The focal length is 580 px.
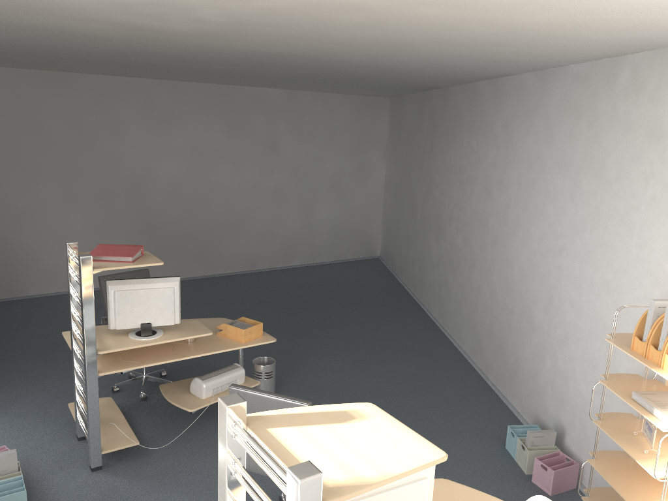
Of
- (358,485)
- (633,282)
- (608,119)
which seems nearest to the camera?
(358,485)

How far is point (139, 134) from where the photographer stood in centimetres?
824

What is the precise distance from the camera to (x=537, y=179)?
193 inches

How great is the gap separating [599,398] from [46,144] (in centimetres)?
709

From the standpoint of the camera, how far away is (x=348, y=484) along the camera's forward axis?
165 centimetres

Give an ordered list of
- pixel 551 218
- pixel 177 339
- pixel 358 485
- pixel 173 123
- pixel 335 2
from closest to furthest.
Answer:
pixel 358 485, pixel 335 2, pixel 177 339, pixel 551 218, pixel 173 123

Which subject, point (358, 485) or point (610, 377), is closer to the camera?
point (358, 485)

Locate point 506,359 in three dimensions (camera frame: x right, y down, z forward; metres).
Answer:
(1.63, 1.03, 5.45)

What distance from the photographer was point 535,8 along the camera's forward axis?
2.46 meters

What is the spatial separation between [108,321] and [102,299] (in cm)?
110

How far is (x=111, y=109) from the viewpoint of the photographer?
796 centimetres

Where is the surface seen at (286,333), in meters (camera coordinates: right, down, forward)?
(-0.58, 0.99, 6.96)

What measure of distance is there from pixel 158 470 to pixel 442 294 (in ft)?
14.1

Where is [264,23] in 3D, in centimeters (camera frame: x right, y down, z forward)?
(-37, -122, 311)

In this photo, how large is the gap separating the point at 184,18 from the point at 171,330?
2314 millimetres

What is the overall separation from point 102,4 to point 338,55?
6.72 ft

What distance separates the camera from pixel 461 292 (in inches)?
263

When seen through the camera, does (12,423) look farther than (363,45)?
Yes

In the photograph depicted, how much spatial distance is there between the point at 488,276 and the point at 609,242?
208 cm

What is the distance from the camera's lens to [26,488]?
3.88 meters

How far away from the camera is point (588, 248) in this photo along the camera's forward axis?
4131 millimetres

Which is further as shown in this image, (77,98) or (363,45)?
(77,98)

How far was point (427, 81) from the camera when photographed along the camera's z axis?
648 centimetres
